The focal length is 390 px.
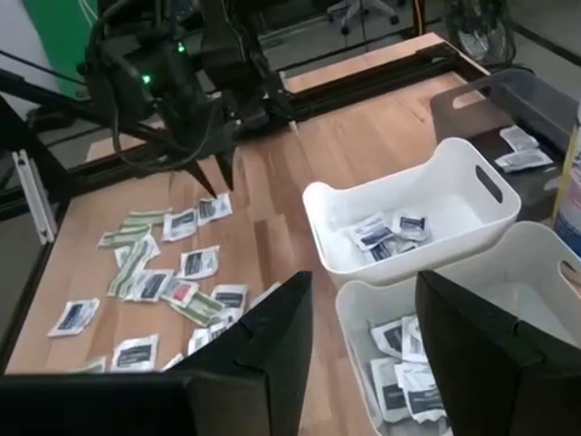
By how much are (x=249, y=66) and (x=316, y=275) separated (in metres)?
0.358

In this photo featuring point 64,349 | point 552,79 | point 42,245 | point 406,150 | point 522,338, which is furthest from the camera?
point 552,79

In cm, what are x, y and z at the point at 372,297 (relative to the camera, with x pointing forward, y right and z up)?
(33.6, 7.2, -6.9)

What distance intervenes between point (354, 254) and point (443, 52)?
48.8 cm

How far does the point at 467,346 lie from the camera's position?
0.071m

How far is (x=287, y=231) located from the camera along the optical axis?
516 millimetres

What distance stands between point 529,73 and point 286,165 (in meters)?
0.366

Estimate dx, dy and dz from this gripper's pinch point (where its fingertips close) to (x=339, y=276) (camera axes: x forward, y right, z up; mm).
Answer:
(240, 22, -34)

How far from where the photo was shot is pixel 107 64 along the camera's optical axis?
1.274 ft

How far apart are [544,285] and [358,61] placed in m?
0.608

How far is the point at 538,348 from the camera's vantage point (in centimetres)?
5.9

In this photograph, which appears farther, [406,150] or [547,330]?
[406,150]

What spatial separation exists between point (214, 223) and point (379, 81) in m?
0.395

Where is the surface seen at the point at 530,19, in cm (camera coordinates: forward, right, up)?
(246.8, 162.4, 134.3)

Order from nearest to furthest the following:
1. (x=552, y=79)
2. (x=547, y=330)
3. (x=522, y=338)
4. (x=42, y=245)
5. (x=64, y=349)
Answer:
1. (x=522, y=338)
2. (x=547, y=330)
3. (x=64, y=349)
4. (x=42, y=245)
5. (x=552, y=79)

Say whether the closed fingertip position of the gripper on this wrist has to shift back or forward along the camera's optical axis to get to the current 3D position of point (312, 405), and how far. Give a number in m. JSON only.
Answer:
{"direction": "forward", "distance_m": 0.244}

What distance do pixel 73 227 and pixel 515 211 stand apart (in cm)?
64.1

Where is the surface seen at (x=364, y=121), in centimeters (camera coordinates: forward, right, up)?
(64.6, 12.6, 16.1)

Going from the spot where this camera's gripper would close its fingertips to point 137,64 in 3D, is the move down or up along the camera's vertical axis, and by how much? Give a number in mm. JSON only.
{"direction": "up", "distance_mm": 169}

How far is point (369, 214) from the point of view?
46.2cm

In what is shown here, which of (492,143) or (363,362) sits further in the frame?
(492,143)

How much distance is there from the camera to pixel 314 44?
3.175m

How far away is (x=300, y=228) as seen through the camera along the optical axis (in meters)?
0.515

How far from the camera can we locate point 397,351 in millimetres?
341

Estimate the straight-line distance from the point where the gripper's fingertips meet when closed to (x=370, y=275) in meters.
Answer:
0.233

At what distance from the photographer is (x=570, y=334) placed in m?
0.312

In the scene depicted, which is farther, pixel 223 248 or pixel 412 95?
pixel 412 95
